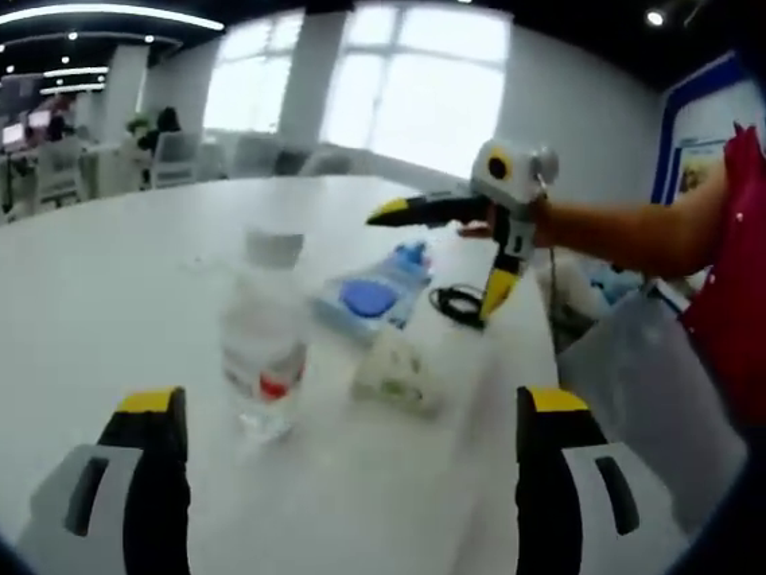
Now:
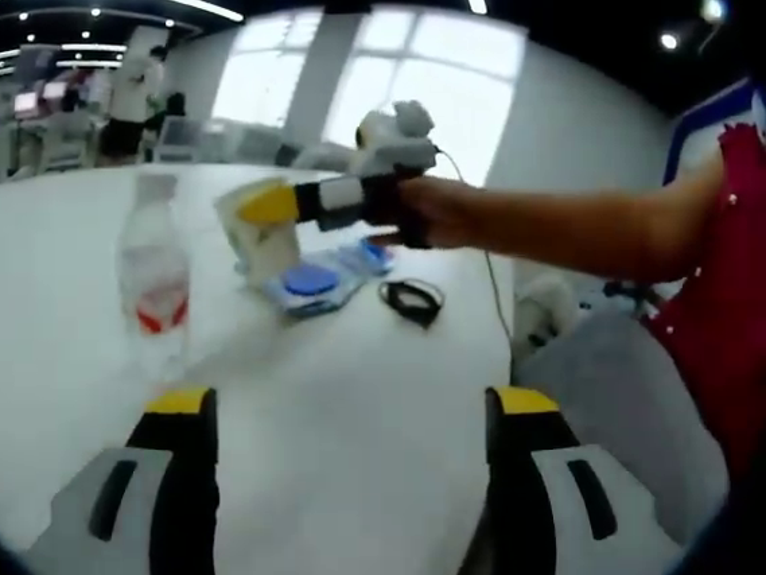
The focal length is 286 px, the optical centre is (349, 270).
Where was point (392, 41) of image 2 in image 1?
[379, 36]
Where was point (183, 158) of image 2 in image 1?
[183, 174]
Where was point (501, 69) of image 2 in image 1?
[490, 56]
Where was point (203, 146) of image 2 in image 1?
[201, 159]
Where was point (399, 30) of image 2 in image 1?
[384, 25]
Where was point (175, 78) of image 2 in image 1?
[161, 94]
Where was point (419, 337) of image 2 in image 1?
[475, 341]
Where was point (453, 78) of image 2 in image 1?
[444, 69]
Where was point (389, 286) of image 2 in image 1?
[439, 293]
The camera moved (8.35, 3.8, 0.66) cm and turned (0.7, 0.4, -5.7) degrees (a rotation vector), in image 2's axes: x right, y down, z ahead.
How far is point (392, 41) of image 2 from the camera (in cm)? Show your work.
Match in image 1: (379, 36)
Lens distortion: too large to triangulate
Estimated depth ≈ 226.6 cm
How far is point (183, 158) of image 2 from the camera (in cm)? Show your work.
Match in image 1: (183, 174)
Lens distortion: too large to triangulate
Estimated depth ≈ 230.7 cm
